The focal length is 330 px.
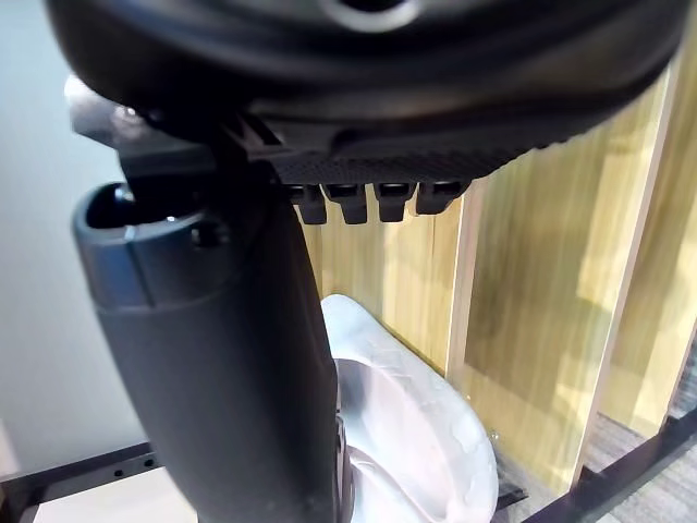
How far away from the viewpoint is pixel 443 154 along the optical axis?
62 millimetres

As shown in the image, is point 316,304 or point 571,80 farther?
point 316,304

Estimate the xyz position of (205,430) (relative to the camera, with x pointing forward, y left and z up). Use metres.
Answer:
(0.062, 0.029, -0.031)

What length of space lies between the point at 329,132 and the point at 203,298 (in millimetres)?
33

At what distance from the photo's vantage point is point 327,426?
7.6 cm

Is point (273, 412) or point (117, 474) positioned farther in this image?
point (117, 474)

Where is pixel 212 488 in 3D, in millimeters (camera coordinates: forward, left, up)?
(69, 31, -47)

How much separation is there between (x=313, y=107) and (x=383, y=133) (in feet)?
0.040

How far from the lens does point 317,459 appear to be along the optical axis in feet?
0.240

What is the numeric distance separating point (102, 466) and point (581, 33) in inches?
22.74

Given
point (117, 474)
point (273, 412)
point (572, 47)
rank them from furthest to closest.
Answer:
point (117, 474)
point (273, 412)
point (572, 47)

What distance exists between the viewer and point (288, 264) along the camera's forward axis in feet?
0.201

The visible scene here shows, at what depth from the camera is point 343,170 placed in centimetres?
6.6

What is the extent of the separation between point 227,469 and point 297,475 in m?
0.015

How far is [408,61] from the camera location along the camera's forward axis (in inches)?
1.77

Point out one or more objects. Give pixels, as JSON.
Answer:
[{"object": "pale slipper", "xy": [403, 437]}]

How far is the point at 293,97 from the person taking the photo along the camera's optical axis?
49 mm

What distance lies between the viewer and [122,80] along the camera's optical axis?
1.78 inches
